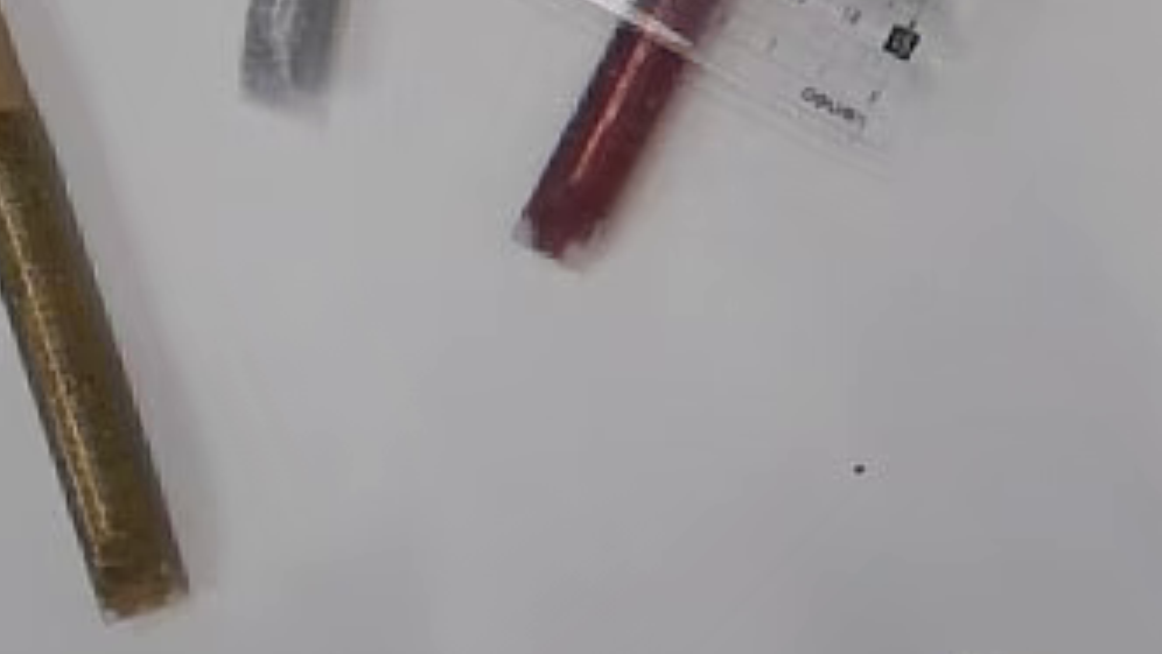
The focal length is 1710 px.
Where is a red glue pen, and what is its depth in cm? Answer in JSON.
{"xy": [600, 155], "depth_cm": 30.8}
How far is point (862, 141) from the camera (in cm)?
31.3
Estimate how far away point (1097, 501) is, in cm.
30.7
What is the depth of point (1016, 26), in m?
0.310
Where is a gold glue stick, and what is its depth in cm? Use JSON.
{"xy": [22, 208], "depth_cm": 32.3}
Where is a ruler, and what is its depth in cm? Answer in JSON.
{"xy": [824, 33], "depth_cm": 30.1}
